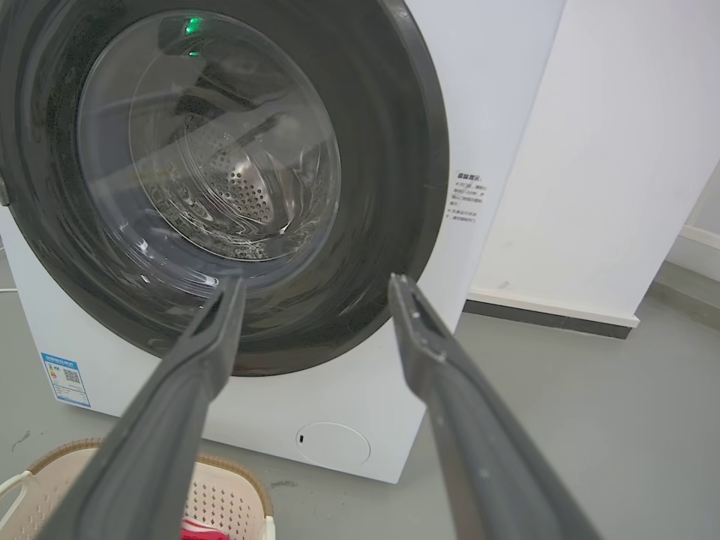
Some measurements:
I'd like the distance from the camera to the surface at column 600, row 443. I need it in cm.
about 78.4cm
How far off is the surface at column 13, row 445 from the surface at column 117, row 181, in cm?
about 51.5cm
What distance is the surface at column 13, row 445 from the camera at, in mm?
about 545mm
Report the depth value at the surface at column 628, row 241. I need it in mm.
about 1013mm
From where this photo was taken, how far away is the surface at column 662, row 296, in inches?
about 54.8in
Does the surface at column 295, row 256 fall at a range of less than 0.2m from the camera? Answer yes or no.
no
